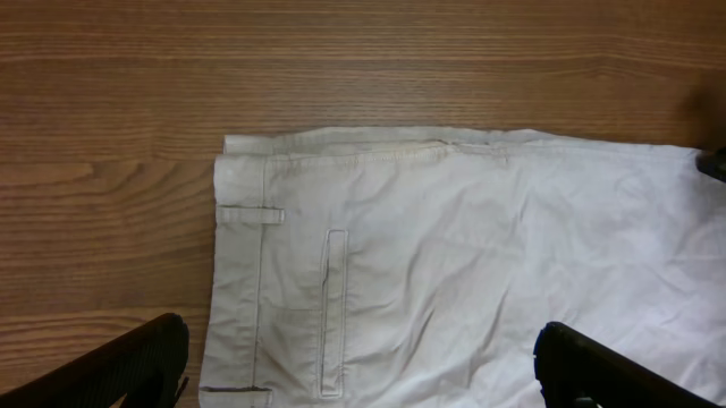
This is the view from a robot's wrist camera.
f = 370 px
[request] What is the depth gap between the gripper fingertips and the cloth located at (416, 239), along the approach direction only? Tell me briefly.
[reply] Something like 22.4 centimeters.
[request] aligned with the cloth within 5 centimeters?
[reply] No
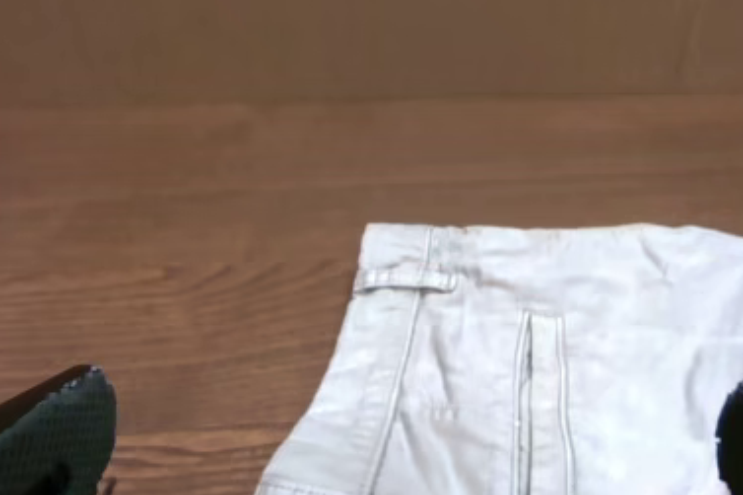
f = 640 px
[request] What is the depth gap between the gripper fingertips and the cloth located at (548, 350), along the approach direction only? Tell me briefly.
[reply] Something like 18.8 centimeters.
